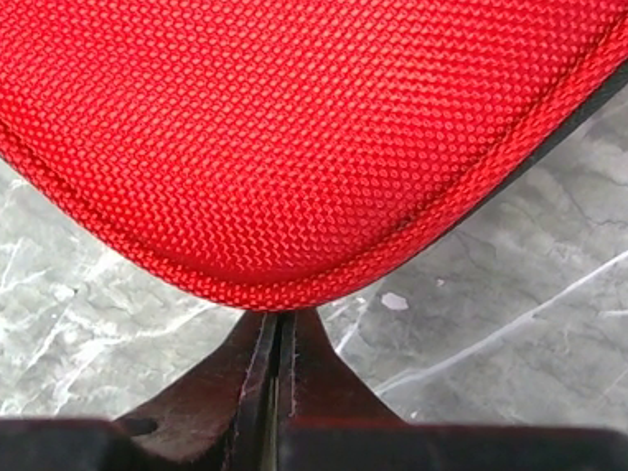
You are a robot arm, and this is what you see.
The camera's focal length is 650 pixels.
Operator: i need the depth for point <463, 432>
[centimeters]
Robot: 3.4 cm
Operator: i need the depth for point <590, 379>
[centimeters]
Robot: 20.3 cm
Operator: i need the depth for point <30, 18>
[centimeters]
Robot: 10.0 cm
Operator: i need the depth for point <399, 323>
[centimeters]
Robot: 20.3 cm
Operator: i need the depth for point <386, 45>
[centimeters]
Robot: 9.6 cm
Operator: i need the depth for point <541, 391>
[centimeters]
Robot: 20.5 cm
